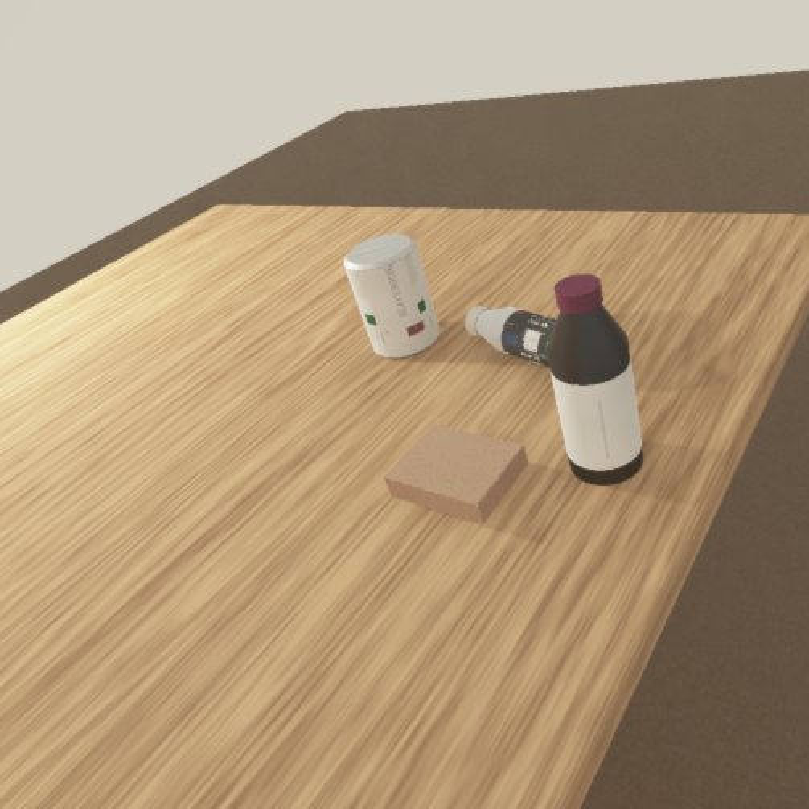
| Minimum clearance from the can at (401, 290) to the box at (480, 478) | 15 cm |
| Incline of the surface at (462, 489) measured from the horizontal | 1 deg |
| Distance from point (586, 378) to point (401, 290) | 28 cm |
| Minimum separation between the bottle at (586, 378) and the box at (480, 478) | 3 cm |
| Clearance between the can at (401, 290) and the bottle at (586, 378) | 23 cm |
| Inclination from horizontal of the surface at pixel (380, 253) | 1 deg |
